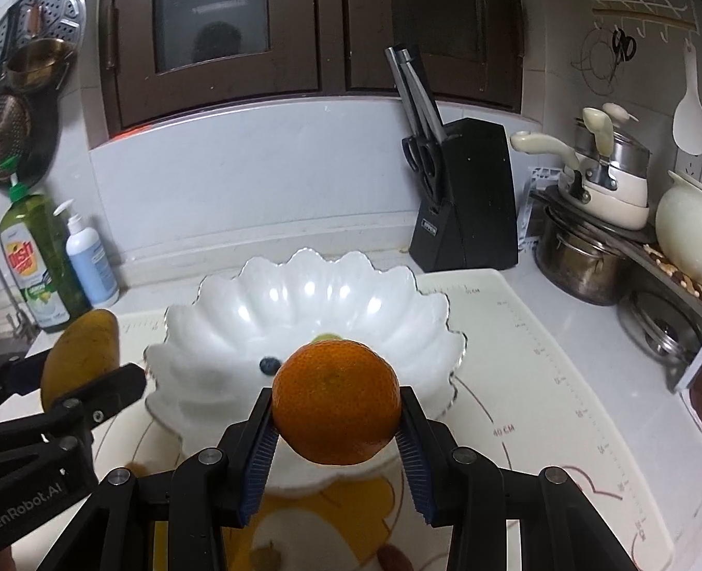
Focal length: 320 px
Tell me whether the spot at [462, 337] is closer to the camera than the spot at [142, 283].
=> yes
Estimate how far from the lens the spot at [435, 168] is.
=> The camera is separated from the spot at [435, 168] by 38 cm.
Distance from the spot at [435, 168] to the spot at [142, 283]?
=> The distance from the spot at [142, 283] to the spot at [435, 168] is 49 cm.
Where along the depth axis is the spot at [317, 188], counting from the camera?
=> The camera sees the spot at [317, 188] at a depth of 48 cm.
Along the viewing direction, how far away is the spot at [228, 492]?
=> Measured from the camera, the spot at [228, 492] is 6 cm away.
